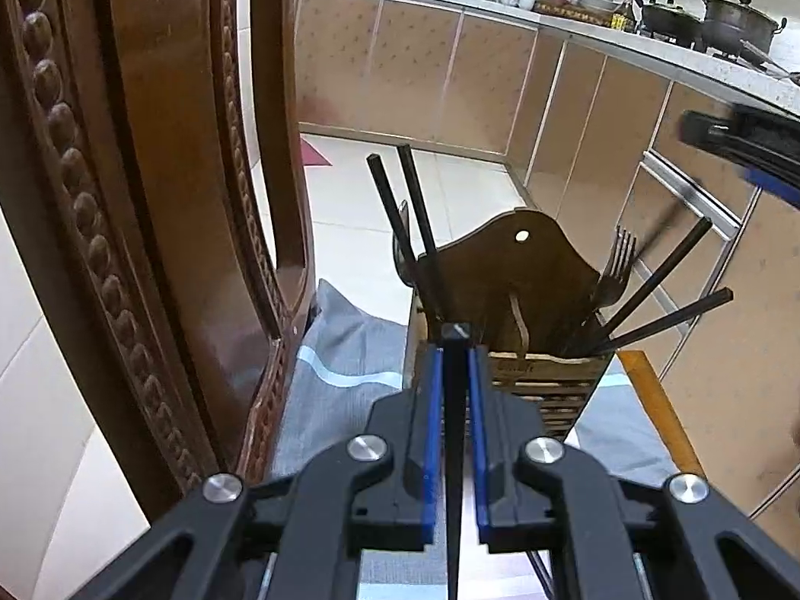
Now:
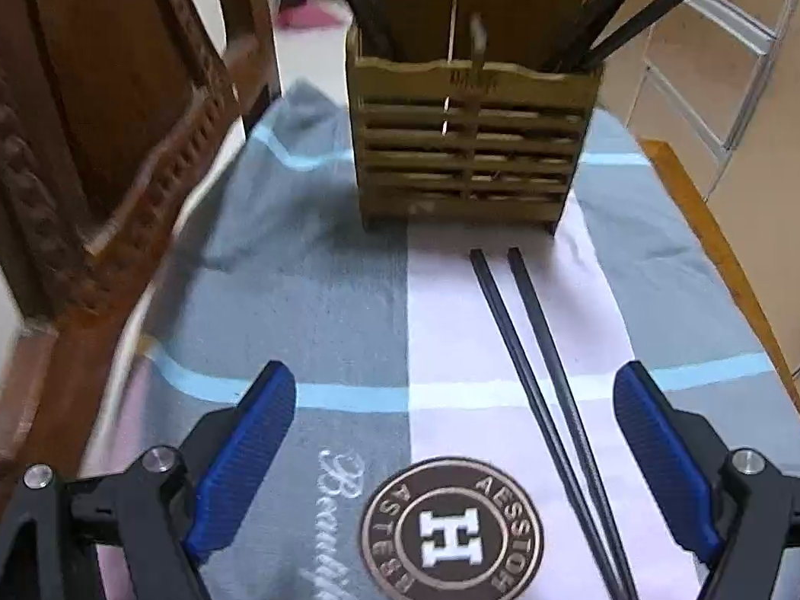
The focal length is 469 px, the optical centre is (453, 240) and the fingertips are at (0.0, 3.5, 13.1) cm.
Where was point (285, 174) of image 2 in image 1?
[327, 395]
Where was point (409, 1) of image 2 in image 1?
[462, 277]
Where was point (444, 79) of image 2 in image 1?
[493, 365]
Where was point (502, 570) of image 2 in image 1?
out of view
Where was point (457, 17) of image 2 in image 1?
[499, 294]
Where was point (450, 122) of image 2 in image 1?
[492, 390]
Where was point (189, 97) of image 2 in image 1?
[268, 350]
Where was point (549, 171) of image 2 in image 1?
[560, 417]
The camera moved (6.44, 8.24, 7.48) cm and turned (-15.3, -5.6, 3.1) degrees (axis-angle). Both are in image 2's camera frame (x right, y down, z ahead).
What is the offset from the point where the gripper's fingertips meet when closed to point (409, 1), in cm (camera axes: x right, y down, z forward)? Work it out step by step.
In image 1: (462, 277)
Lens distortion: too large to triangulate
Estimated depth: about 25.9 cm
Right of the camera: about -2.7 cm
Down from the camera: about -14.6 cm
Offset = (right, down, depth) - fingertips = (-2.7, -14.6, 25.9) - (0.0, 3.5, 13.1) = (-2.7, -18.1, 12.8) cm
Would the fingertips close on that exact spot? no
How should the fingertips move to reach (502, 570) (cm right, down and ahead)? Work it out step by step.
In image 1: out of view, so can't triangulate
Estimated depth: about 16.8 cm
Right of the camera: about 2.2 cm
Down from the camera: about 14.5 cm
Offset = (right, down, depth) - fingertips = (2.2, 14.5, 16.8) - (0.0, 3.5, 13.1) = (2.2, 11.0, 3.7) cm
Would the fingertips close on that exact spot? no
